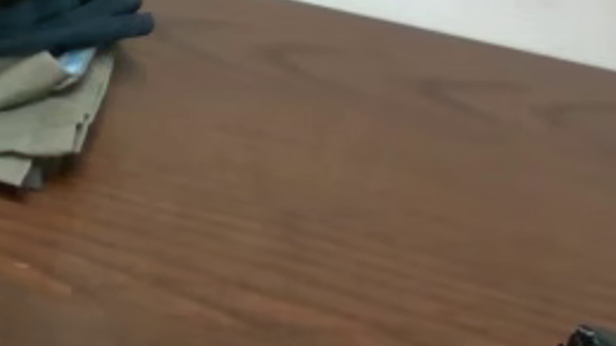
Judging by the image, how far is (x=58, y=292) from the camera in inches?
12.20

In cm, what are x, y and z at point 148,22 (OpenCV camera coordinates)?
(-8.8, -8.2, 41.0)

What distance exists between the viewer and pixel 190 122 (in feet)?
1.424

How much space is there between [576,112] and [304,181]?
0.837 feet

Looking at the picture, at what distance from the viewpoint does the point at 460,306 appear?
380mm

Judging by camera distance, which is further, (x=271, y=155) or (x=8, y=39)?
(x=271, y=155)

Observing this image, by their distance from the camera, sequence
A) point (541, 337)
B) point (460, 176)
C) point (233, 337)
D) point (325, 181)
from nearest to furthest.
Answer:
point (233, 337), point (541, 337), point (325, 181), point (460, 176)

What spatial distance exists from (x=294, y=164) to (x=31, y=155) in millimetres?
154

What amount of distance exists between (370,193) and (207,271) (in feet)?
0.392

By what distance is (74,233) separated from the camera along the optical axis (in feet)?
1.113

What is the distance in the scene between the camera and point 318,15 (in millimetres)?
599

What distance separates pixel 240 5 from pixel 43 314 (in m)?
0.333

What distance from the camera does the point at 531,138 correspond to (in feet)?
1.751

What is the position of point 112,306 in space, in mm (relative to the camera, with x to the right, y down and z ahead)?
(-81, 55, 314)

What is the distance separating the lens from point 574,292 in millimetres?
413

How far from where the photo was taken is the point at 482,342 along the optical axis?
1.195 feet

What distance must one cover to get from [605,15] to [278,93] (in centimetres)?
29.8

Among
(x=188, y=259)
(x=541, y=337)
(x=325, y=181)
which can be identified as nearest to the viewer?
(x=188, y=259)

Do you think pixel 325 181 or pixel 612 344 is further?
pixel 325 181

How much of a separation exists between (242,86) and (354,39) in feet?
0.434

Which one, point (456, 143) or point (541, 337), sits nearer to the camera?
point (541, 337)

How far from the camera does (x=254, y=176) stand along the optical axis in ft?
1.349

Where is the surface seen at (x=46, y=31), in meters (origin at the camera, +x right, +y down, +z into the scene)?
(-0.132, -0.070, 0.369)
